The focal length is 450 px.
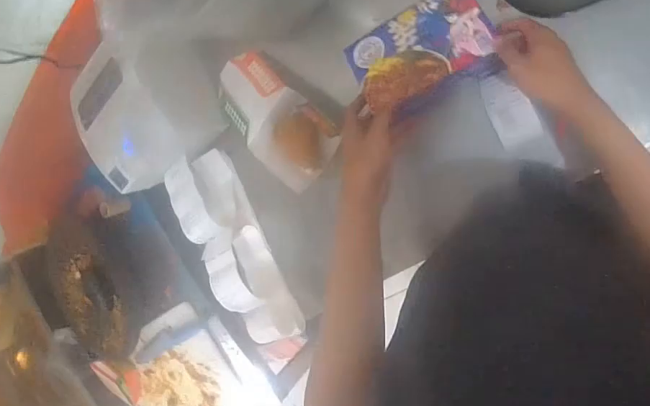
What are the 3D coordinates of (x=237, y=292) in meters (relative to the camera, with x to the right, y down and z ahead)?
(-0.136, 0.132, 0.660)

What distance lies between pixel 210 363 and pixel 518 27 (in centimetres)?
81.7

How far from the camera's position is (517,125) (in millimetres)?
500

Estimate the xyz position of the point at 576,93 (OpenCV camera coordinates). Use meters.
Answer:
(0.224, -0.108, 0.352)

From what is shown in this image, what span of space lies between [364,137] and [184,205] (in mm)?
328

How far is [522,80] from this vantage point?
38.6cm

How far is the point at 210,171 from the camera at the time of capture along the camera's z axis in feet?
2.37

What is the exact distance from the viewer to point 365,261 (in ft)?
1.49

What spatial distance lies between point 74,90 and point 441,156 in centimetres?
60.4

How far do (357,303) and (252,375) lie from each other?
0.51m

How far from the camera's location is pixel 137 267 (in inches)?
35.06

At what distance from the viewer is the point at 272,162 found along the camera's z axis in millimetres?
649

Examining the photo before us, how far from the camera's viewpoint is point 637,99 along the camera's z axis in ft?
1.50

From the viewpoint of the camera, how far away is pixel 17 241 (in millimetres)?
993

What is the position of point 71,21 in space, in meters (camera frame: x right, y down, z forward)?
(-0.459, -0.323, 0.641)

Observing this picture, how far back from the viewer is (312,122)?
2.024 ft
